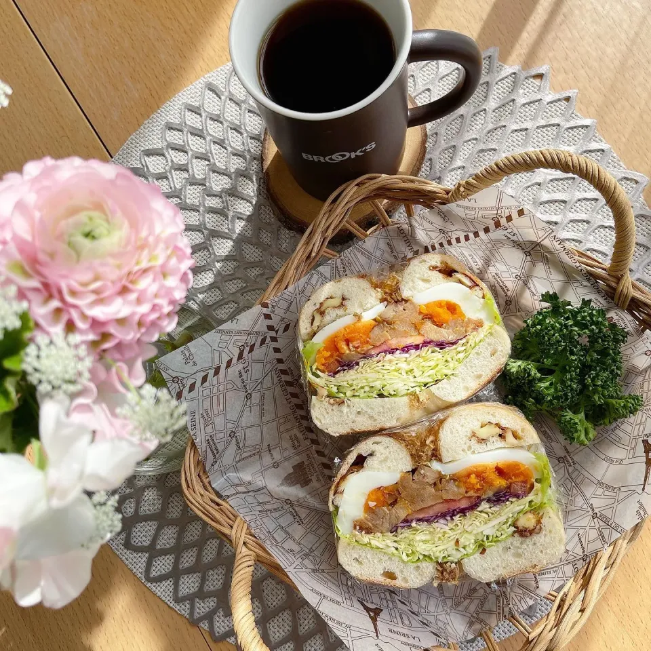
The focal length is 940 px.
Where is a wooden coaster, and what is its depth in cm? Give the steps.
Position in the image: (308, 205)
Edges: (269, 195), (424, 159)
Span in pixels = sqrt((424 - 269)^2 + (195 - 159)^2) = 159 px
Real span ≈ 8.8 cm
Distance from the camera = focal length * real span / span in pixels = 940 * 8.8 / 159 = 52.0 cm
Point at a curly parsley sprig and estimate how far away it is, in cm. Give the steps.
Position in the image: (569, 369)
Edges: (542, 296), (593, 437)
Span in pixels = sqrt((593 - 542)^2 + (437 - 296)^2) = 150 px
Real span ≈ 7.6 cm
Distance from the camera = focal length * real span / span in pixels = 940 * 7.6 / 150 = 47.6 cm
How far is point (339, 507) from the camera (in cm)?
48.1
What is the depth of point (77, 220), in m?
0.33
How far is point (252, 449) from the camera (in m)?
0.50
